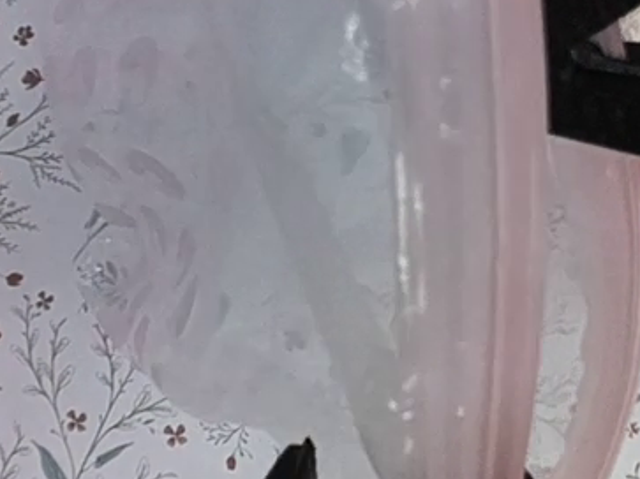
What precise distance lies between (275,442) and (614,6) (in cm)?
31.7

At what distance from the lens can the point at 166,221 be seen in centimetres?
35.7

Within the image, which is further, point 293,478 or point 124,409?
point 124,409

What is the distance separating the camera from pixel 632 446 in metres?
0.33

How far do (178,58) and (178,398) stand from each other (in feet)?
0.70

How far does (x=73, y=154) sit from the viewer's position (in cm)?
37.3

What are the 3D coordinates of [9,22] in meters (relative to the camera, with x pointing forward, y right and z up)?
(0.396, -0.240, 0.155)

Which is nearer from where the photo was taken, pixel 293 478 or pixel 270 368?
pixel 293 478

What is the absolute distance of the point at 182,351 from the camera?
0.34 m

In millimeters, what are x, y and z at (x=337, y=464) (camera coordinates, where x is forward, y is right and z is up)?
(328, 8, -128)

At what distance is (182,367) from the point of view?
343 mm

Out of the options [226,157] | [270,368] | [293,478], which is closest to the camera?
[293,478]

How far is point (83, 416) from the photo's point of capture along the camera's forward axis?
13.32 inches

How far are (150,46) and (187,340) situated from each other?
0.20m

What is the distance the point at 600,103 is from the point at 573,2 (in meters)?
0.01

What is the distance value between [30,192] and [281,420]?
0.21 m

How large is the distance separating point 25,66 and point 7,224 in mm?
116

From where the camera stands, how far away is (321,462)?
33.0 centimetres

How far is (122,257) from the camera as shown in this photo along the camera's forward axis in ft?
1.18

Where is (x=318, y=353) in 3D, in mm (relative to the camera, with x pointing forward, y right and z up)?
(330, -2, -63)

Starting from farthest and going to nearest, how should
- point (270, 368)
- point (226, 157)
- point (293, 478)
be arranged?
point (226, 157) > point (270, 368) > point (293, 478)

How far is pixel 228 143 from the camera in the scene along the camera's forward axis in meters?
0.36

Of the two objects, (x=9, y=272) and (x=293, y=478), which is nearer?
(x=293, y=478)
